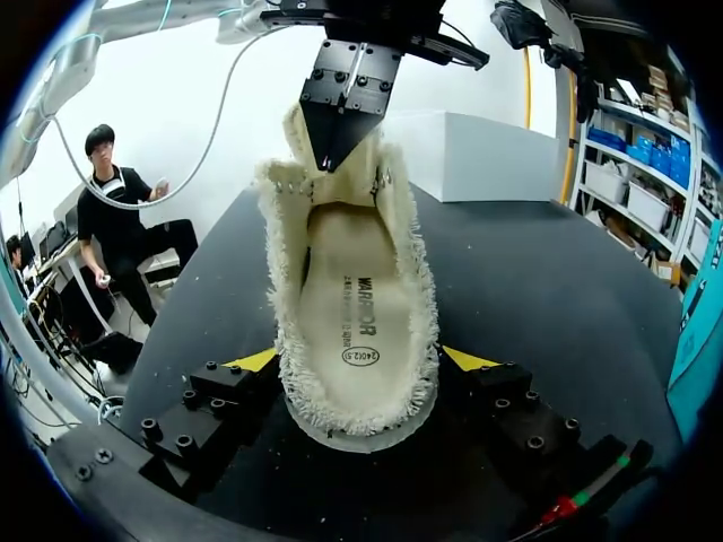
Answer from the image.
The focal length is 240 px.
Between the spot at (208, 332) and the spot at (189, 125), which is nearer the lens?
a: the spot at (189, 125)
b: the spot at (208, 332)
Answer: b
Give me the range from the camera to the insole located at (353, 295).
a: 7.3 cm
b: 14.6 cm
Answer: b
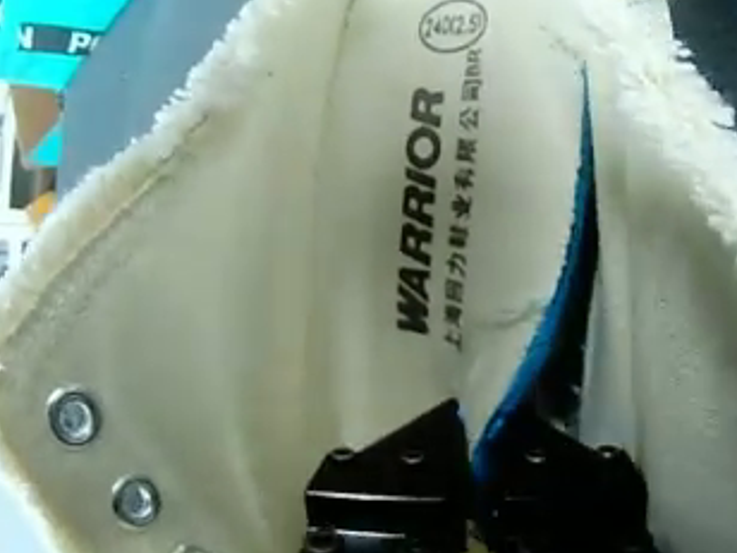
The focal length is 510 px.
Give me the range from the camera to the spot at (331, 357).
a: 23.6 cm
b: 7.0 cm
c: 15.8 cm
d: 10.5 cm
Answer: d
